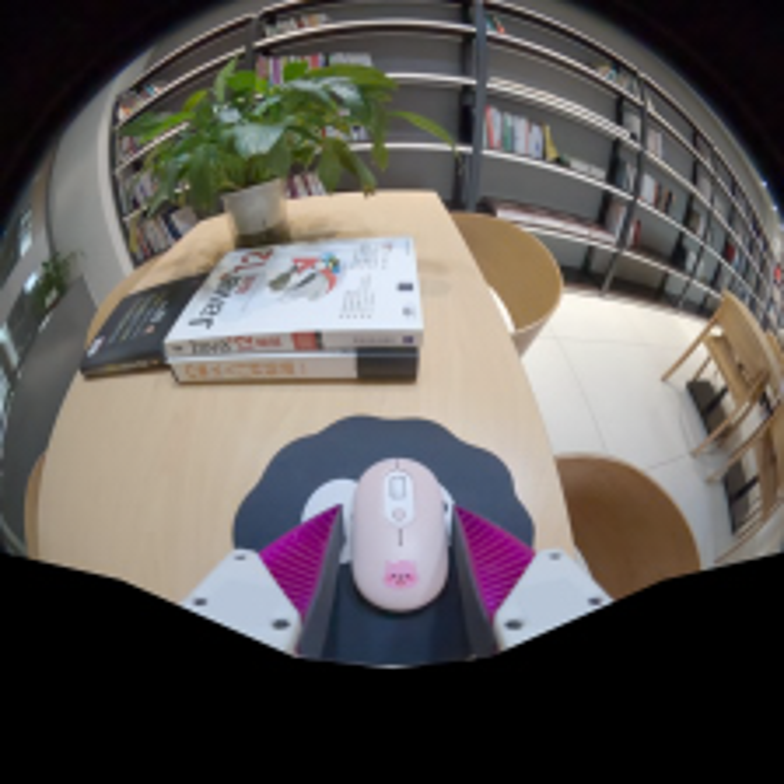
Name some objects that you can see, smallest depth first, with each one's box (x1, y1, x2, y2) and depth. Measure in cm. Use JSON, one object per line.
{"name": "dark gray mouse pad", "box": [234, 416, 532, 665], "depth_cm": 21.9}
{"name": "thick white book", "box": [168, 346, 420, 385], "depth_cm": 26.6}
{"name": "thick white book", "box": [164, 238, 424, 357], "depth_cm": 28.6}
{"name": "wooden chair", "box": [84, 214, 234, 346], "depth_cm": 55.4}
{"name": "wooden chair", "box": [452, 214, 564, 354], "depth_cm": 59.4}

